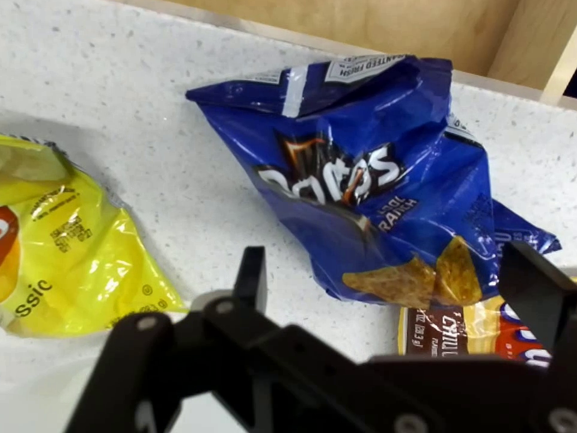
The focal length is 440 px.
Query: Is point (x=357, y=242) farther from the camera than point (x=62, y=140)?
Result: No.
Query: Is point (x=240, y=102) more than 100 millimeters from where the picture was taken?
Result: Yes.
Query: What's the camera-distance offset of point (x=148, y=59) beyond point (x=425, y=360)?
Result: 114 millimeters.
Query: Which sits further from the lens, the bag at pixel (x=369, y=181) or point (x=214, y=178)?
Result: Point (x=214, y=178).
